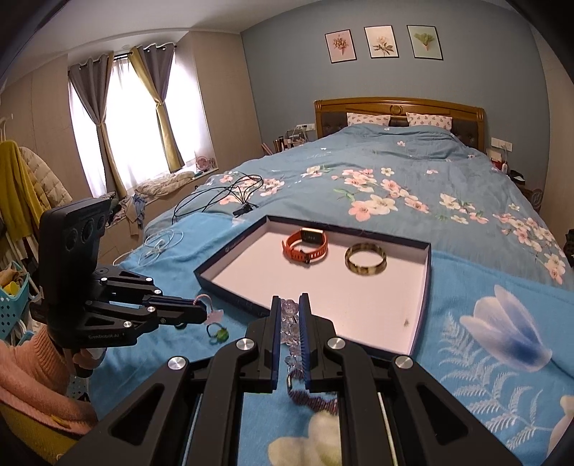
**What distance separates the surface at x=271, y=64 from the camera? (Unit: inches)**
80.4 inches.

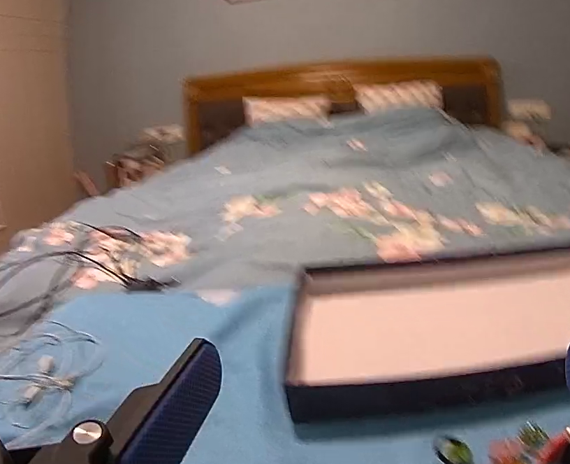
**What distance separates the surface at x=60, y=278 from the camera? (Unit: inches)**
30.9 inches.

